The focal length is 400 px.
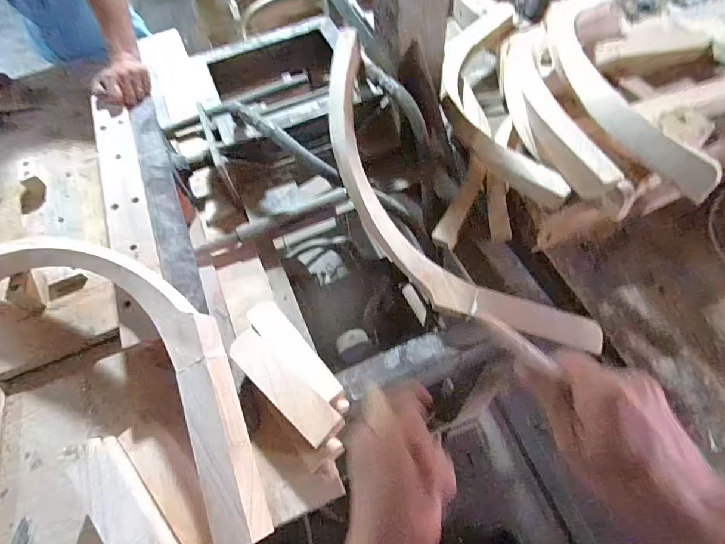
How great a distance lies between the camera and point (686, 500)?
21.2 cm

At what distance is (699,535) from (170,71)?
1221 millimetres

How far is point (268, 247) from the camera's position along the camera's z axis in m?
0.692

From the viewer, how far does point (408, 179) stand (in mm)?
763

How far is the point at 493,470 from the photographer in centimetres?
52.3

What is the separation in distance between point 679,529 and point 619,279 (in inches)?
20.23

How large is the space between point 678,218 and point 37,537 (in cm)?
102.5

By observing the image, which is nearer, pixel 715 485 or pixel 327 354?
pixel 715 485

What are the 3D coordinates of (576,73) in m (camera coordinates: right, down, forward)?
(0.331, -0.306, 0.621)

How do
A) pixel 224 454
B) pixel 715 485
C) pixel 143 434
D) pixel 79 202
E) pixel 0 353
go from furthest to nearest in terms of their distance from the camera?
pixel 79 202, pixel 0 353, pixel 143 434, pixel 224 454, pixel 715 485

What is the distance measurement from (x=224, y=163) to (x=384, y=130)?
0.293 metres

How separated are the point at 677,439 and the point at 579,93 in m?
0.548

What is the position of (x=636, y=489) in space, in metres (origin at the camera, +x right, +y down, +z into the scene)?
(0.152, 0.120, 0.223)

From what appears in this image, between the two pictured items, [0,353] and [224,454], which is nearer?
[224,454]

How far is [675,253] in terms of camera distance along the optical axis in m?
0.651

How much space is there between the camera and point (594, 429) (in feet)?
0.767

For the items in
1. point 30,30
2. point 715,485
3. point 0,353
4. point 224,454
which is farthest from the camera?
point 30,30

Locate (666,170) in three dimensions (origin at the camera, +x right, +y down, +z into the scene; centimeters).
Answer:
(40.1, -13.4, 53.1)

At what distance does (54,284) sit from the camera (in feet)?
2.069

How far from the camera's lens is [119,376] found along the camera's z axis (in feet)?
1.917

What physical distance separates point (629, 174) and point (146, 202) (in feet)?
2.338

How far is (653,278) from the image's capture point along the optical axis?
638 mm

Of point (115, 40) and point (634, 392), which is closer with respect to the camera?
point (634, 392)
